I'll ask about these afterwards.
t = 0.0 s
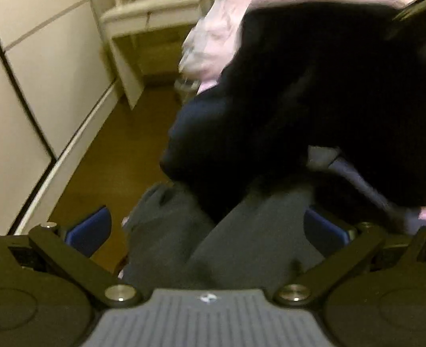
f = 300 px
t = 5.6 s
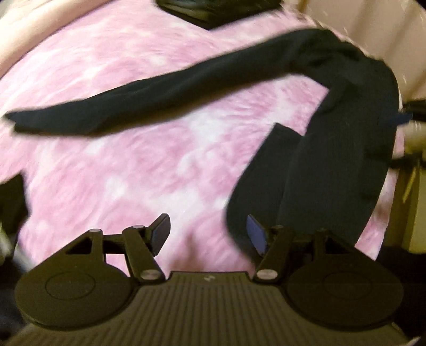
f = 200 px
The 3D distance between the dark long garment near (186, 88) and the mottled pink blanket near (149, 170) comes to 0.14 m.
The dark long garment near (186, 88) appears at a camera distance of 0.29 m.
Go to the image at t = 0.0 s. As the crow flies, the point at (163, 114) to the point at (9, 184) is 1.19 m.
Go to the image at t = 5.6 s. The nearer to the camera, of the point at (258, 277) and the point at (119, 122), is the point at (258, 277).
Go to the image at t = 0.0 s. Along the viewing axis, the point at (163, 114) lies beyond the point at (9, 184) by 0.81 m.
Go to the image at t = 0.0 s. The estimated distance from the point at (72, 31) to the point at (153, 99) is 0.85 m.
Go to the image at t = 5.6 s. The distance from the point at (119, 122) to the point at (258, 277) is 0.29 m.
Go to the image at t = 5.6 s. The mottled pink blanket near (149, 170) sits 0.26 m from the camera.
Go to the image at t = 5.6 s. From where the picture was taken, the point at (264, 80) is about 0.33 m away.
